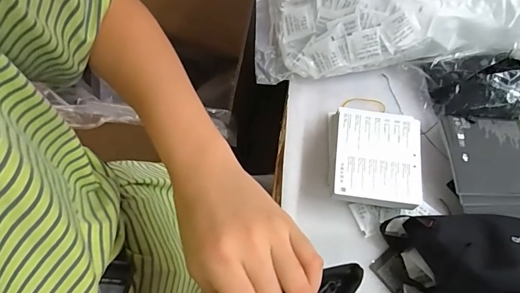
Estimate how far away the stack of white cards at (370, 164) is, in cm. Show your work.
Edge pixels: (375, 111), (375, 205)
Physical span ~ 10.6 cm
Span in the image = 205 - 111 = 94 px
Focal length ~ 370 px
Depth = focal length * physical span / span in the image = 370 * 10.6 / 94 = 41.7 cm
